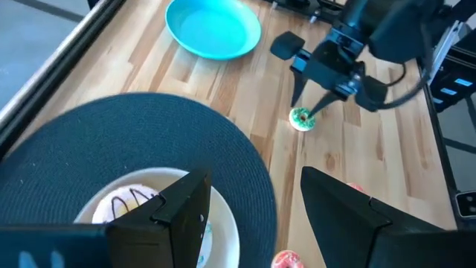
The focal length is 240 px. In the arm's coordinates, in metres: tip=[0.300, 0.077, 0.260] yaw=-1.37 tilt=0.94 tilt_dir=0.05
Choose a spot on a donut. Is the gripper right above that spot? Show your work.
Donut: pixel (303, 123)
Where the gripper would land: (211, 252)
Error right in the picture ~ 0.157 m
Error up in the picture ~ 0.225 m
Picture right, in the arm's axes = (cos(yaw), sin(yaw)) = (cos(-1.37), sin(-1.37)) = (0.199, -0.980)
Picture up, in the arm's axes = (-sin(yaw), cos(yaw)) = (0.980, 0.199)
Move = error right * picture right + error up * picture up = 0.157 * (0.199, -0.980) + 0.225 * (0.980, 0.199) = (0.252, -0.109) m
Target = tip + move = (0.300, 0.077) + (0.252, -0.109) = (0.552, -0.032) m
Length of the move = sqrt(0.252**2 + (-0.109)**2) = 0.275 m
Lined up (within 0.02 m)? 0.275 >= 0.02, so no
